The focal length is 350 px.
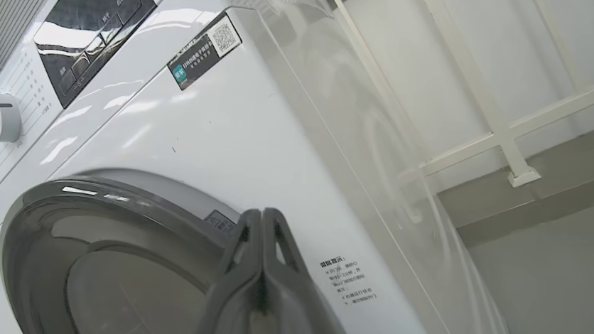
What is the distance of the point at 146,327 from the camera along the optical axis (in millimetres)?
484

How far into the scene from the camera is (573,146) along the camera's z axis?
1139mm

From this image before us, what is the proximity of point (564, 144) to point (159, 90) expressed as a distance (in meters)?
1.297

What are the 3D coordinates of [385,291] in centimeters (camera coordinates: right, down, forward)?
(6.6, 9.5, 26.8)

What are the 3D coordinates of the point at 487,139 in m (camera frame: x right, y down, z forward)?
(0.570, -0.079, 1.142)

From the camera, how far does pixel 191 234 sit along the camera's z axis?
0.866 ft

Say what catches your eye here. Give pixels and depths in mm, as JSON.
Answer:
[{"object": "white dial", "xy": [0, 119], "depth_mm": 352}]

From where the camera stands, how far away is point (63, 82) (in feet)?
1.057

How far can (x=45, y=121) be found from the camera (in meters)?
0.345

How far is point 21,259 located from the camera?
14.42 inches

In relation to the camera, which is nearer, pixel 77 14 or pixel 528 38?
pixel 77 14

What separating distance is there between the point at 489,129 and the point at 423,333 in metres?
1.067

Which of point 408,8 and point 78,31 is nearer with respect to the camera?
point 78,31

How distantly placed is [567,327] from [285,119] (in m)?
0.767

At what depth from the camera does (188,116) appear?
281mm

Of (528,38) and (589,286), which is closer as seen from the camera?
(589,286)

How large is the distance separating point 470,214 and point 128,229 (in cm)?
106.4

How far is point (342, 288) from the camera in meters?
0.278
